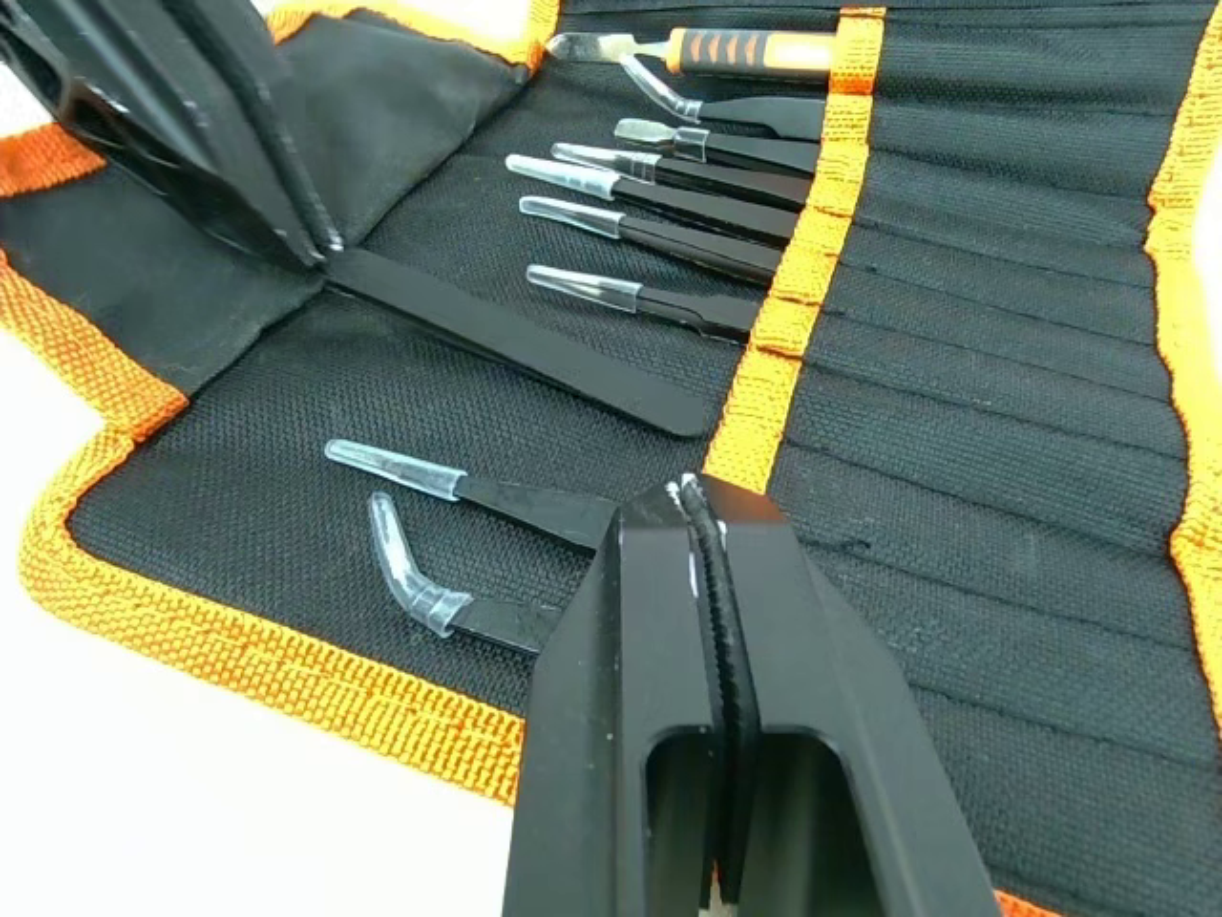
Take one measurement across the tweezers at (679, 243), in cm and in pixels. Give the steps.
Physical size ≈ 5.7 cm
Edges: (519, 204), (775, 267)
Apparent size = √((775 - 519)² + (267 - 204)²) = 264 px
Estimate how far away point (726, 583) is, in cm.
7.0
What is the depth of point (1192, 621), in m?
0.104
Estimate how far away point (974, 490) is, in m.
0.116
